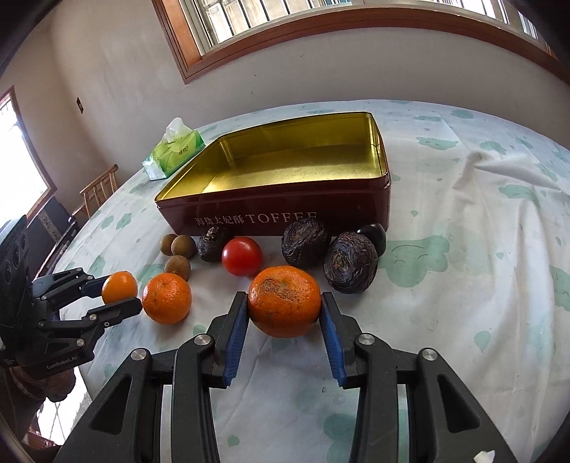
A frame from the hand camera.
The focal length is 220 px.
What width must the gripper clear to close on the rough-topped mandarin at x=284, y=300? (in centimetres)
3.8 cm
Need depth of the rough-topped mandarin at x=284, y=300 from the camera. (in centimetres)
10.6 cm
